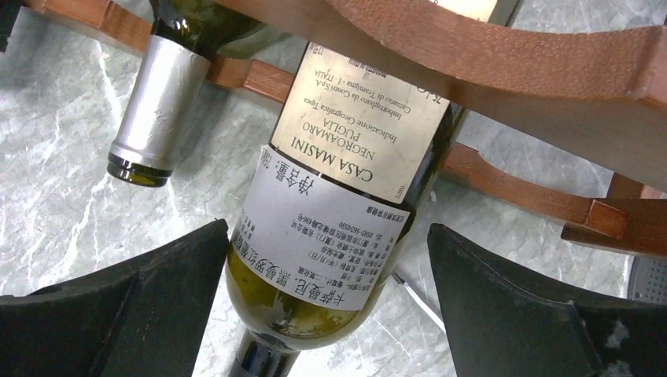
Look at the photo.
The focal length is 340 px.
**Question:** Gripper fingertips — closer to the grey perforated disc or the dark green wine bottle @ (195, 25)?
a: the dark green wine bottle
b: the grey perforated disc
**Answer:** a: the dark green wine bottle

